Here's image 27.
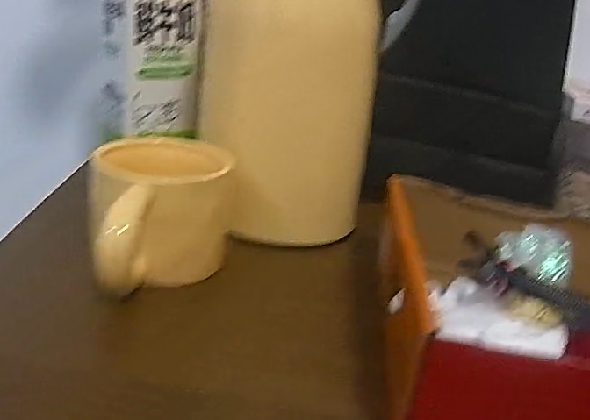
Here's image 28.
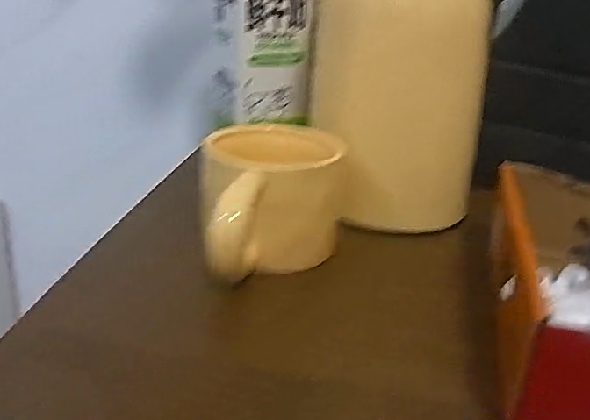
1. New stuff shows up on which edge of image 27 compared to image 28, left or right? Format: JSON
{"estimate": "right"}
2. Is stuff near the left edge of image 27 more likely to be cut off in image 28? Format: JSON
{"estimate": "no"}
